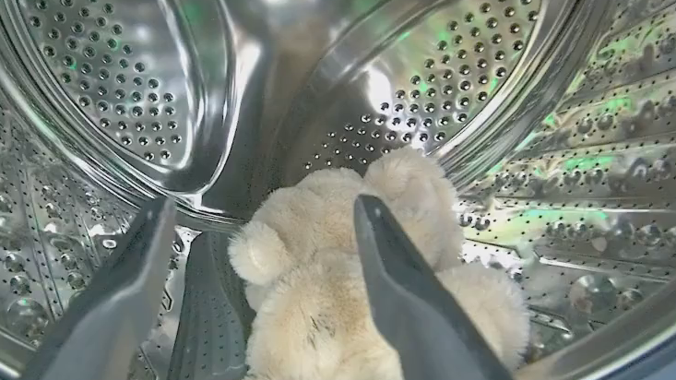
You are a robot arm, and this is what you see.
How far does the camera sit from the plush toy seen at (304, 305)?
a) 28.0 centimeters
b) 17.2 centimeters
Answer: a
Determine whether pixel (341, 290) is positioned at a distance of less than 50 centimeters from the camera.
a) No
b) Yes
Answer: b
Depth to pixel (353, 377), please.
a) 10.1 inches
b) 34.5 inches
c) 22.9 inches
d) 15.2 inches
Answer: a
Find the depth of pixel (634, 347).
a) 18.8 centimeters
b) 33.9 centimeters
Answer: a
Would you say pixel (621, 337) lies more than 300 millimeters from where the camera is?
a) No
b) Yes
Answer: a
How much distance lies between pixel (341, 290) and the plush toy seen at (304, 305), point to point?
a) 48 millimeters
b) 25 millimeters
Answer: b
